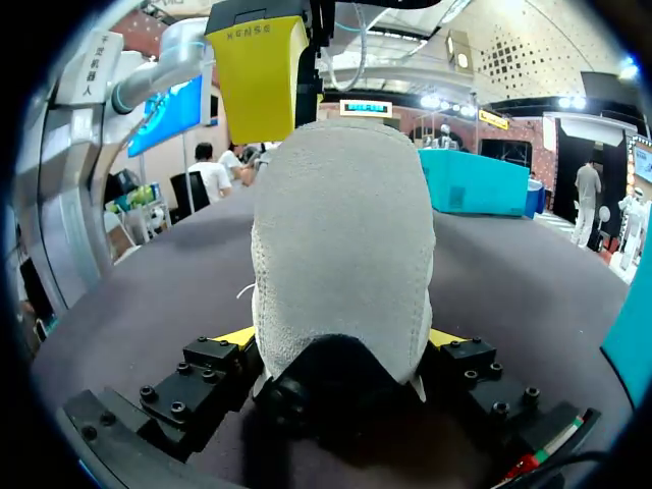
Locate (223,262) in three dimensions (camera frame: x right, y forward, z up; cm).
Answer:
(-14.7, 24.2, -1.5)

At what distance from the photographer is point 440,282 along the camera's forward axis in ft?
0.64

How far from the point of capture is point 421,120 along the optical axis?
17.434ft

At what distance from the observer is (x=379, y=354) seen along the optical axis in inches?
2.61

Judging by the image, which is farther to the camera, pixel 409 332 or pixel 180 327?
pixel 180 327

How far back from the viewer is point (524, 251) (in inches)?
9.93

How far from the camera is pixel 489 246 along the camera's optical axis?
10.76 inches

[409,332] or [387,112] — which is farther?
[387,112]

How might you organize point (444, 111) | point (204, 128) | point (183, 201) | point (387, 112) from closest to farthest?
point (183, 201) → point (204, 128) → point (444, 111) → point (387, 112)

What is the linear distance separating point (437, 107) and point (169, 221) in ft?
22.76

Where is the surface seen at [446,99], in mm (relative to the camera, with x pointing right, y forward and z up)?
(3180, 4656, 4530)

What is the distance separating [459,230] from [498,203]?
0.22 meters

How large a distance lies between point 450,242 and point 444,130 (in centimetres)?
482.8

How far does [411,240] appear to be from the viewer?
6.5cm

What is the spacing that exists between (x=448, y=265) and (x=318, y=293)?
0.21 metres

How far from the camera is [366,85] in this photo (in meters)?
5.26

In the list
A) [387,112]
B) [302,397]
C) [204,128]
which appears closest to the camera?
[302,397]

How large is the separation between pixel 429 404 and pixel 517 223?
0.50 m

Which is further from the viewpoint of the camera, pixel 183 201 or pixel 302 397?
pixel 183 201

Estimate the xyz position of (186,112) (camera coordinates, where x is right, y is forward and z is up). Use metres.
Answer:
(-0.974, 0.884, 0.877)

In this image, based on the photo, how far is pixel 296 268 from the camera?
0.06 m

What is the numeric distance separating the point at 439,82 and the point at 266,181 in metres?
7.30

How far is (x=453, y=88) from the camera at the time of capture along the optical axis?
14.329ft
